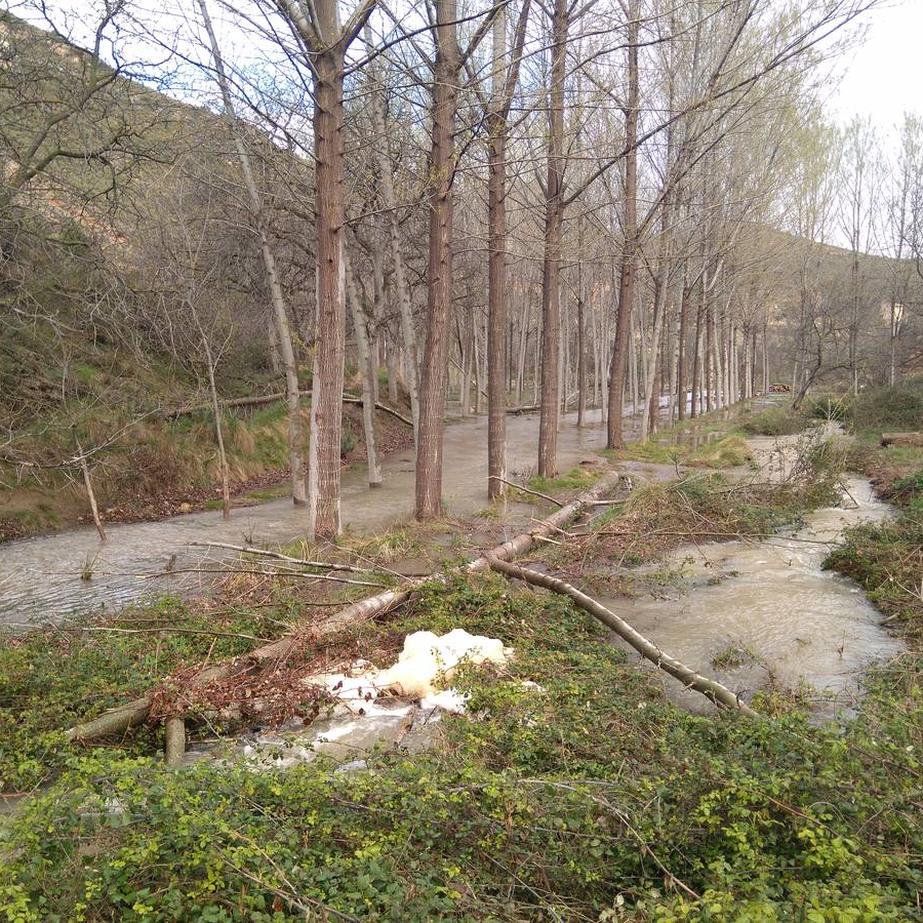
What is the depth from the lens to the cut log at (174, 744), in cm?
512.5
